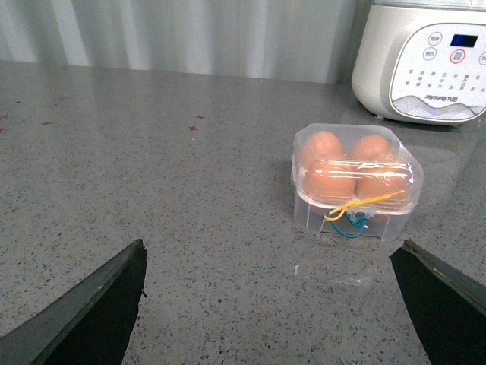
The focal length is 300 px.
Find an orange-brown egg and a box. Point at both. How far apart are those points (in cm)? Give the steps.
Orange-brown egg: pixel (328, 182), depth ≈ 23.3 cm
Box: pixel (358, 180), depth ≈ 23.3 cm
Offset across the image ≈ 2.3 cm
Depth offset = 23.3 - 23.3 = 0.0 cm
Straight-line distance = √(offset across the image² + depth offset²) = √(2.3² + 0.0²) = 2.3 cm
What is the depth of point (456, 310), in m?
0.075
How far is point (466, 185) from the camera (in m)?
0.339
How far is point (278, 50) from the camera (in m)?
0.689
